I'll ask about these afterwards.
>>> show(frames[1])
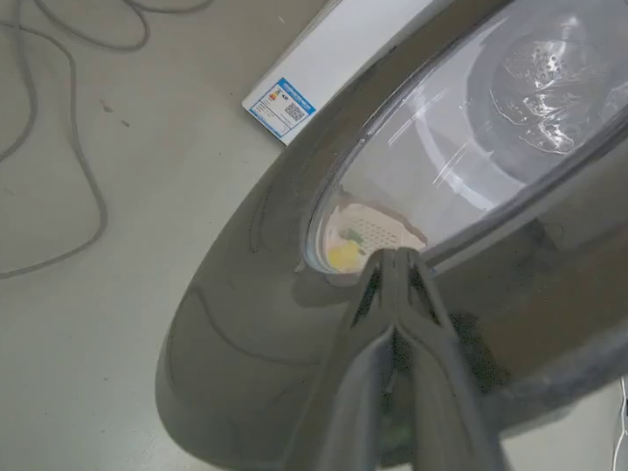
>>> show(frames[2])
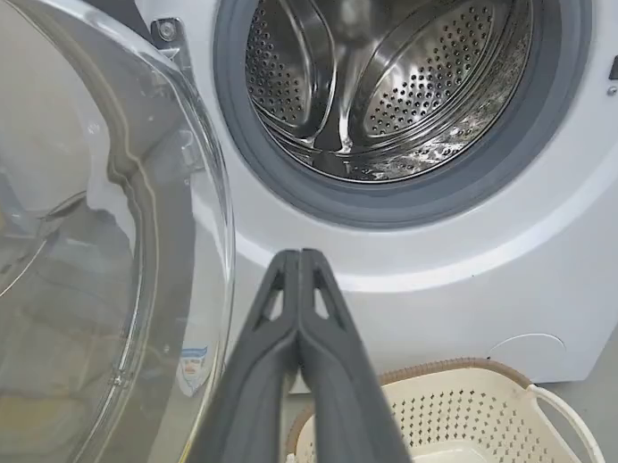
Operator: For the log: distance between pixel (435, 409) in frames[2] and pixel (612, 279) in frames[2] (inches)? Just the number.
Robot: 10.5
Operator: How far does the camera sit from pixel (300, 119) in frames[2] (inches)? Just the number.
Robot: 31.7
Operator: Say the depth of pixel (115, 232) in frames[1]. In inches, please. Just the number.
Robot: 23.6
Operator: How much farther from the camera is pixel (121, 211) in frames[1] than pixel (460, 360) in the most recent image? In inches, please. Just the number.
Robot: 3.3
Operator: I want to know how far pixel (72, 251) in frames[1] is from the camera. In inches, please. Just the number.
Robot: 22.4
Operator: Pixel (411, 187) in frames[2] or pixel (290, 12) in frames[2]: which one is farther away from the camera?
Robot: pixel (290, 12) in frames[2]
